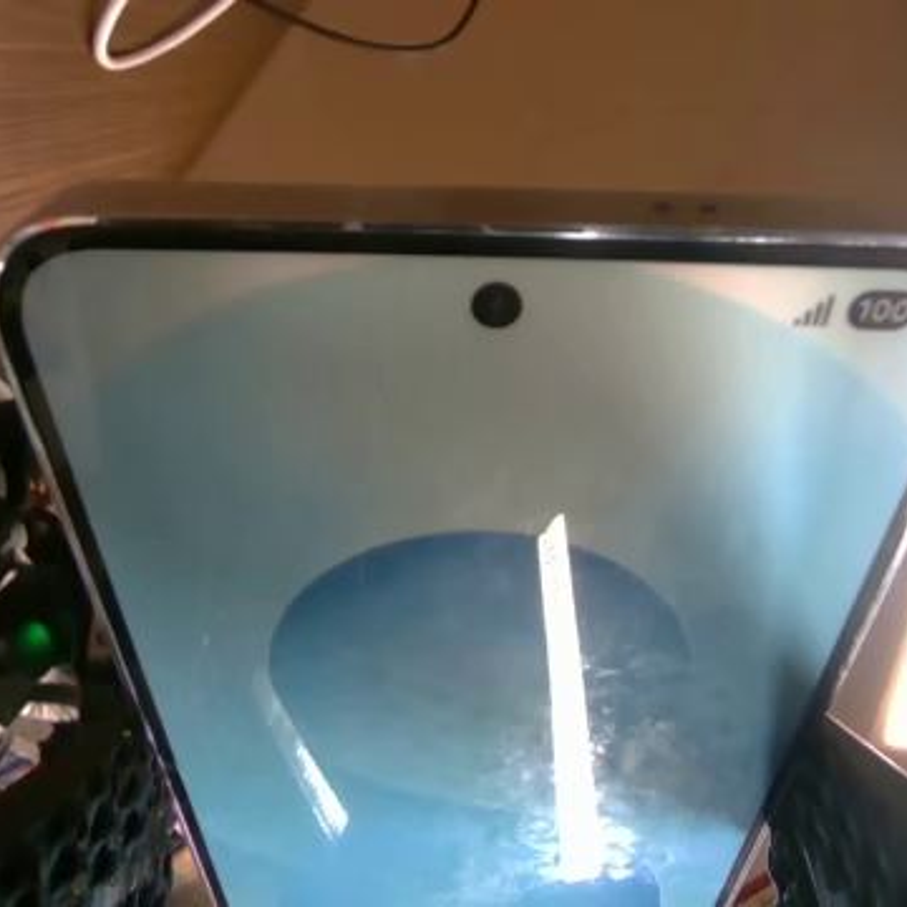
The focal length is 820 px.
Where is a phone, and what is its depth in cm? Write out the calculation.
Position in the image: (500, 449)
Endpoints: (76, 546), (903, 546)
Size in the image = 903 - 76 = 827 px
Actual size ~ 7.3 cm
Depth = focal length * actual size / size in the image = 820 * 7.3 / 827 = 7.2 cm
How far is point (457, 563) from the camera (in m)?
0.073
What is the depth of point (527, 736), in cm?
8.6
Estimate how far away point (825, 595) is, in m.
0.074
